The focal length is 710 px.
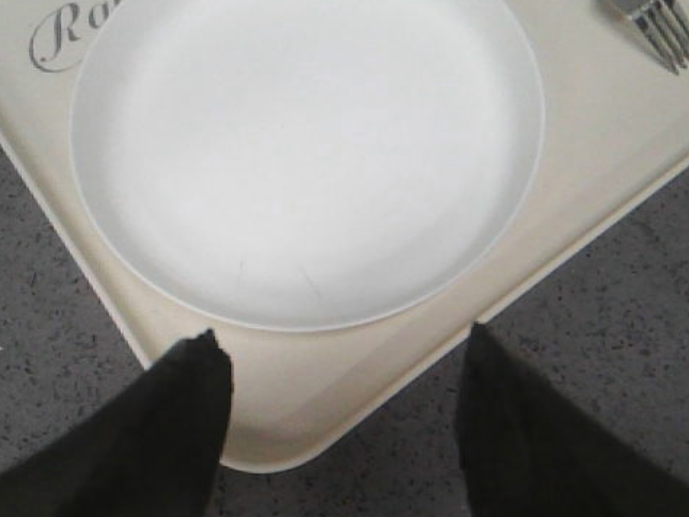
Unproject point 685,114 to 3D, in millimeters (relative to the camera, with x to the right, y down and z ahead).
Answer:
(138, -58, 288)

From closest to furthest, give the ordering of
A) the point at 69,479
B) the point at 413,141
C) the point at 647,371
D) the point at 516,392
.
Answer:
1. the point at 69,479
2. the point at 516,392
3. the point at 647,371
4. the point at 413,141

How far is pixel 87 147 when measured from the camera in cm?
27.8

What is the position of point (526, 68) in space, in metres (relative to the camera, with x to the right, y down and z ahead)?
(0.074, -0.077, 0.288)

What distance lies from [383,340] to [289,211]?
0.063 m

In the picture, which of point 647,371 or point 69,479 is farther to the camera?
point 647,371

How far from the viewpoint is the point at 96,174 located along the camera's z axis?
275 mm

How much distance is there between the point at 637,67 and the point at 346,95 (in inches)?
4.79

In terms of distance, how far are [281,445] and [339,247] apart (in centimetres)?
7.6

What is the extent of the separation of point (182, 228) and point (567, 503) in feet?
0.722

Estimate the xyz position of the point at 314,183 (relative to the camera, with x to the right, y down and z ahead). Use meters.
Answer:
(-0.012, -0.030, 0.285)

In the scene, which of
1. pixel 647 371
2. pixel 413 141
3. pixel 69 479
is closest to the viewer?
pixel 69 479

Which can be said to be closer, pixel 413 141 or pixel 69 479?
pixel 69 479

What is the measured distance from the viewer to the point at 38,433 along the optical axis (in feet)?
0.848

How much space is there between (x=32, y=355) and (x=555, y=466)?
231mm

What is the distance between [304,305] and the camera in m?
0.266

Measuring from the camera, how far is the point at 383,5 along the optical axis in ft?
1.027

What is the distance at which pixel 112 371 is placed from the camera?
10.42 inches

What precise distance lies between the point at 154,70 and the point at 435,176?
5.08 inches

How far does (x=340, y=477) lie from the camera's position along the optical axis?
0.812ft

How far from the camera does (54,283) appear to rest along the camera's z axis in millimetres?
278

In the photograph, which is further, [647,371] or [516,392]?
[647,371]

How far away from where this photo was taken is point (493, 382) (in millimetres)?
106
